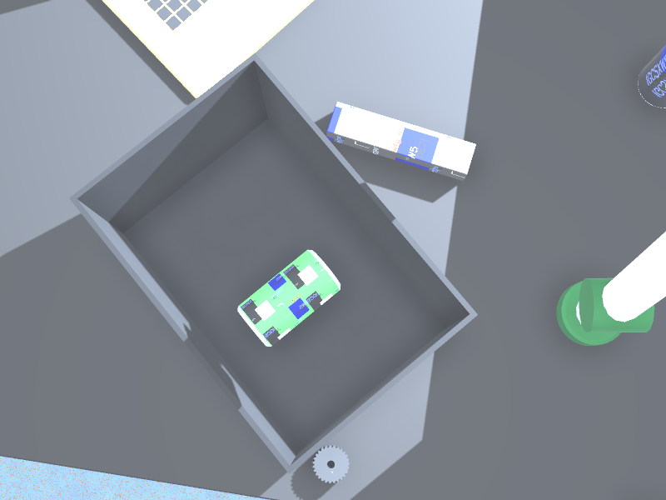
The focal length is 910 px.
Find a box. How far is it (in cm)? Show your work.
Position in the image: (400, 141)
Endpoints: (330, 119), (469, 162)
Apparent size = √((469 - 330)² + (162 - 119)²) = 145 px
Actual size ≈ 19.1 cm
Depth = focal length × actual size / apparent size = 910 × 19.1 / 145 = 119.9 cm
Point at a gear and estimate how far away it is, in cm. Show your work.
Position in the image: (330, 471)
Endpoints: (314, 464), (349, 464)
Apparent size = 349 - 314 = 35 px
Actual size ≈ 4.4 cm
Depth = focal length × actual size / apparent size = 910 × 4.4 / 35 = 114.4 cm
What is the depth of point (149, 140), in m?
1.00
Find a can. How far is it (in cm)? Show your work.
Position in the image: (289, 297)
Endpoints: (251, 328), (326, 267)
Apparent size = √((326 - 251)² + (328 - 267)²) = 97 px
Actual size ≈ 12.0 cm
Depth = focal length × actual size / apparent size = 910 × 12.0 / 97 = 112.6 cm
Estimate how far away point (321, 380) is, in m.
1.17
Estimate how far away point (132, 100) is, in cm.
123.5
